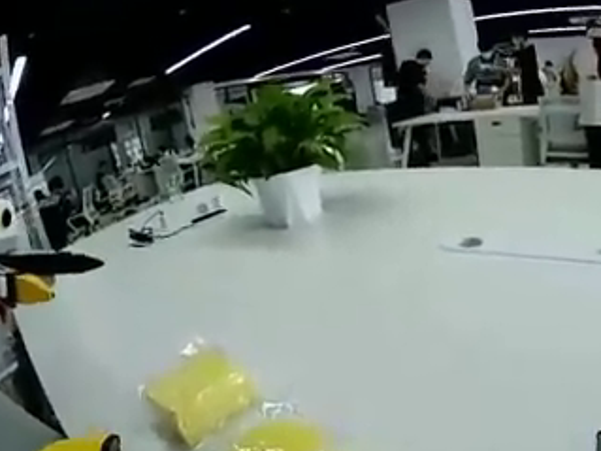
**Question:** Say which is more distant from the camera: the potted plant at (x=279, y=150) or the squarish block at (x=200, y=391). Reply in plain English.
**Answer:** The potted plant is more distant.

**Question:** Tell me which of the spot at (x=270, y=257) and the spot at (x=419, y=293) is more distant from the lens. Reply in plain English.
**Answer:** The spot at (x=270, y=257).

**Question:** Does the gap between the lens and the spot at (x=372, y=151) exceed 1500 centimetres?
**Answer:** no

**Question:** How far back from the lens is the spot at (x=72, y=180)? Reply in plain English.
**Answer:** Roughly 537.8 centimetres from the viewpoint.

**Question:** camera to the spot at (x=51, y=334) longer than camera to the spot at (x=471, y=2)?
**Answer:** no

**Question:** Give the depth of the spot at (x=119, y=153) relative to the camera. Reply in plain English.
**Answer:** It's 586.1 centimetres away.

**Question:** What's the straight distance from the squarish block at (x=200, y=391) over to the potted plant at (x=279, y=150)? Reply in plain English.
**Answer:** The distance is about 60.1 centimetres.

